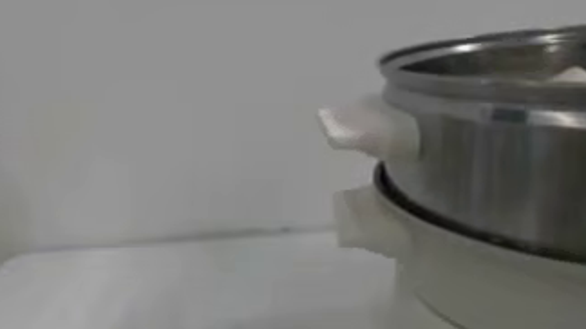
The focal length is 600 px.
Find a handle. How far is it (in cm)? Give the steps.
Location: (366, 127)
Edges: (322, 128), (416, 128)
Apparent span = 416 - 322 = 94 px
Real span ≈ 5.0 cm
Depth = focal length * real span / apparent span = 600 * 5.0 / 94 = 31.9 cm
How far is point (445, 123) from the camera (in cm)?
27.6
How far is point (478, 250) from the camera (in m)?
0.271
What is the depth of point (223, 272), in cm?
61.8
